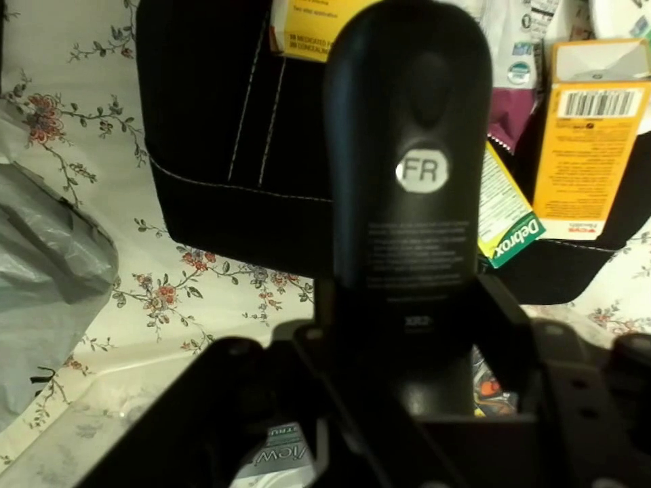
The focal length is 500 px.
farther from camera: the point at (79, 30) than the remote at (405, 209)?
Yes.

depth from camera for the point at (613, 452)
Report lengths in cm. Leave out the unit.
7.7

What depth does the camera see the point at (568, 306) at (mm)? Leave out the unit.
485

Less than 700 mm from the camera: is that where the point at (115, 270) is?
Yes.

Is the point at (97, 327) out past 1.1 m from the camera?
No.

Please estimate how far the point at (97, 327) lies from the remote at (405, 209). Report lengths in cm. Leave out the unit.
43.2

